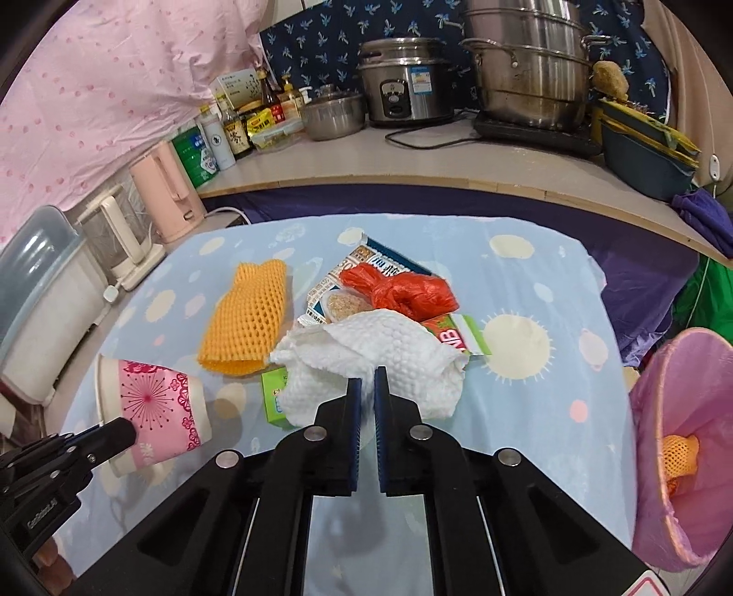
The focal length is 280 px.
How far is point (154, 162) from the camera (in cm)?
44.7
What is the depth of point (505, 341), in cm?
21.3
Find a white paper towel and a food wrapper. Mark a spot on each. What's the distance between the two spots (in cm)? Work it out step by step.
White paper towel: pixel (321, 356), depth ≈ 13.7 cm
Food wrapper: pixel (390, 263), depth ≈ 26.7 cm
Gap in the image plane ≈ 7.9 cm
Depth gap = 26.7 - 13.7 = 13.0 cm
Distance = √(gap in the image plane² + depth gap²) = √(7.9² + 13.0²) = 15.2 cm
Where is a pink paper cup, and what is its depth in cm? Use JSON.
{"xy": [161, 400], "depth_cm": 14.4}
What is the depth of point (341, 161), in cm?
51.1
